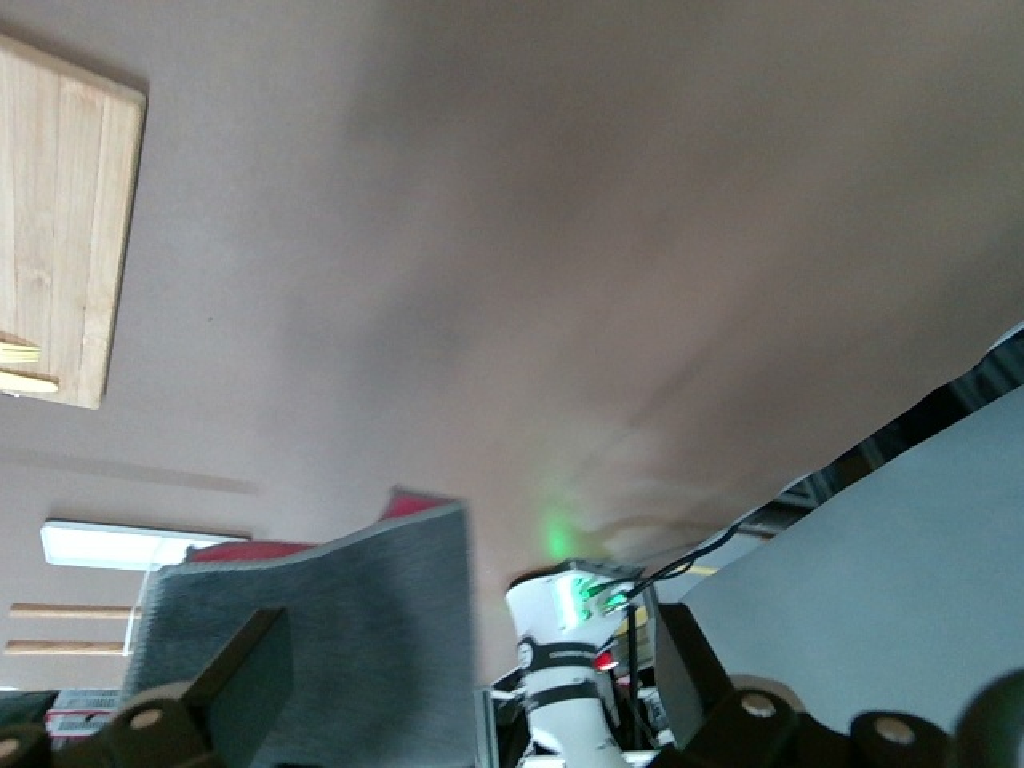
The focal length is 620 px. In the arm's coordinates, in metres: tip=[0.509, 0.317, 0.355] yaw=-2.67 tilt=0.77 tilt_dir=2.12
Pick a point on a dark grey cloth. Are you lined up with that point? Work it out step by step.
Dark grey cloth: at (375, 599)
Where the gripper would land, going straight down: (447, 50)
Error right in the picture ≈ -0.035 m
Error up in the picture ≈ -0.042 m
Picture right, in the arm's axes = (cos(yaw), sin(yaw)) = (cos(-2.67), sin(-2.67)) = (-0.891, -0.454)
Picture up, in the arm's axes = (-sin(yaw), cos(yaw)) = (0.454, -0.891)
Move = error right · picture right + error up · picture up = -0.035 · (-0.891, -0.454) + (-0.042) · (0.454, -0.891) = (0.012, 0.053) m
New position = tip + move = (0.509, 0.317) + (0.012, 0.053) = (0.521, 0.370) m
Length of the move = √(0.012² + 0.053²) = 0.054 m
Lined up (within 0.02 m)? 0.054 ≥ 0.02, so no
